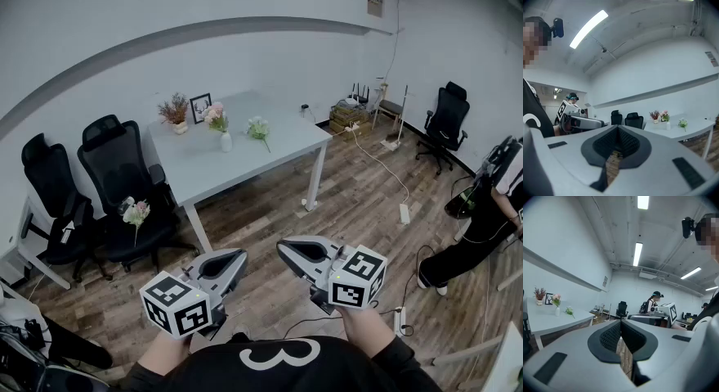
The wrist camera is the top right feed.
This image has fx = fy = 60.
Operator: Tell me how much more distant the spot at pixel (627,61) is than the vase at (667,125).
Options: 2.19 m | 8.21 m | 1.13 m | 4.24 m
Robot: 1.13 m
Operator: i need the depth for the spot at pixel (601,82)
Options: 1.46 m | 2.27 m
Robot: 2.27 m
Operator: Find the depth of the spot at pixel (644,65).
Options: 0.50 m | 0.85 m | 0.29 m | 1.46 m
Robot: 1.46 m
Operator: Taking 1 m as the threshold, is the spot at pixel (581,66) beyond it from the camera?
Options: Yes | No
Robot: Yes
Operator: What's the distance from my viewpoint to the spot at pixel (585,69)?
Options: 3.45 m | 7.86 m | 5.21 m | 2.29 m
Robot: 2.29 m
Operator: What depth would a depth sensor at the camera report for the spot at pixel (614,64)?
Options: 1.10 m | 2.02 m
Robot: 2.02 m
Operator: is the spot at pixel (587,52) further away than 1 m from cam
Options: No | Yes
Robot: Yes
